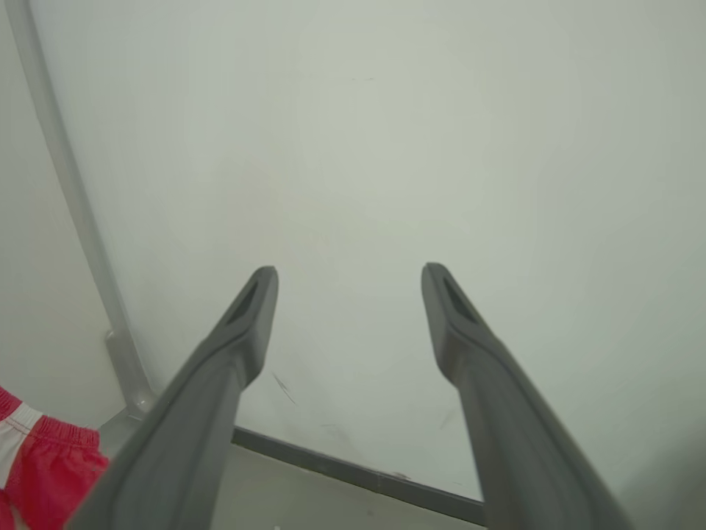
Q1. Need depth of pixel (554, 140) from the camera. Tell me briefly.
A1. Looks like 0.317 m.

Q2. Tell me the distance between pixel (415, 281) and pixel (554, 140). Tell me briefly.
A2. Roughly 0.189 m in a straight line.

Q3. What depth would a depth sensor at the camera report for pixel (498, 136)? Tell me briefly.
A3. 0.332 m from the camera.

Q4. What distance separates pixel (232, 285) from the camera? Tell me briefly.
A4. The depth is 0.537 m.

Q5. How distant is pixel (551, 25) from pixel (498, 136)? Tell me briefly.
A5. Around 0.088 m, point to point.

